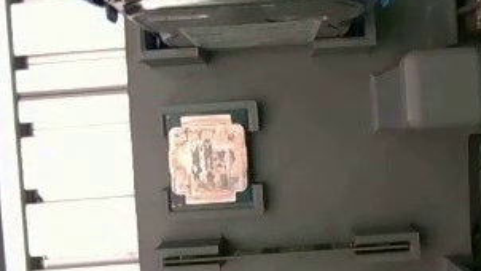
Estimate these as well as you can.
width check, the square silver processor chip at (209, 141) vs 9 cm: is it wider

Nope

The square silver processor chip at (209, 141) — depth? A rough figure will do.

Looks like 35 cm.

